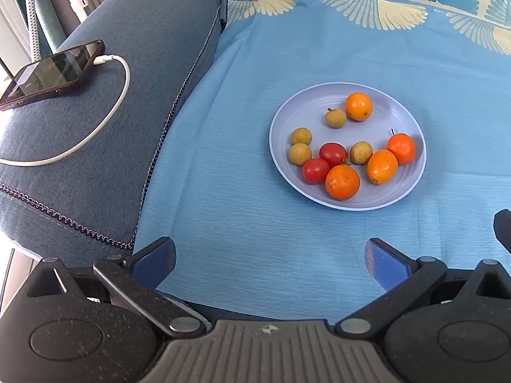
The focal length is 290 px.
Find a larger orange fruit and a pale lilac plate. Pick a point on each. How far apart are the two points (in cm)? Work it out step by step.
Larger orange fruit: at (342, 179), depth ≈ 30.3 cm
Pale lilac plate: at (307, 107), depth ≈ 38.7 cm
Difference across the image ≈ 9.9 cm
Depth difference = 38.7 - 30.3 = 8.4 cm
Total distance = sqrt(difference across the image^2 + depth difference^2) = sqrt(9.9^2 + 8.4^2) = 13.0 cm
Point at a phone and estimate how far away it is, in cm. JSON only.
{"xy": [57, 74], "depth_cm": 24.3}
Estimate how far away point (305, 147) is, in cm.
33.9
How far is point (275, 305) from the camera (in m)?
0.268
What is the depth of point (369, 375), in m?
0.044
